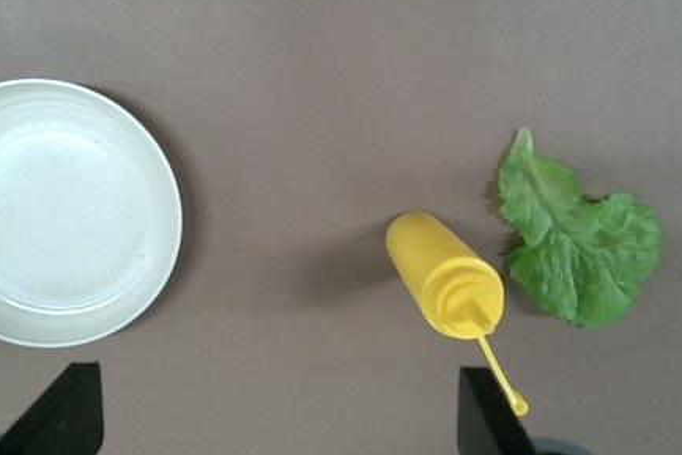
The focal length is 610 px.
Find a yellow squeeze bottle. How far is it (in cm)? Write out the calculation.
Location: (444, 273)
Edges: (442, 333), (500, 277)
Size in the image = sqrt((500 - 442)^2 + (333 - 277)^2) = 81 px
Real size ≈ 4.5 cm
Distance = focal length * real size / size in the image = 610 * 4.5 / 81 = 33.9 cm
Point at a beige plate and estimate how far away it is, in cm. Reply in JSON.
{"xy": [41, 211], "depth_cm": 45.8}
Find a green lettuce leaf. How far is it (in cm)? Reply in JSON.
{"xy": [581, 251], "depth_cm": 47.8}
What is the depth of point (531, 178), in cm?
46.8
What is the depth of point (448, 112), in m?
0.47
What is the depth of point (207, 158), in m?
0.46
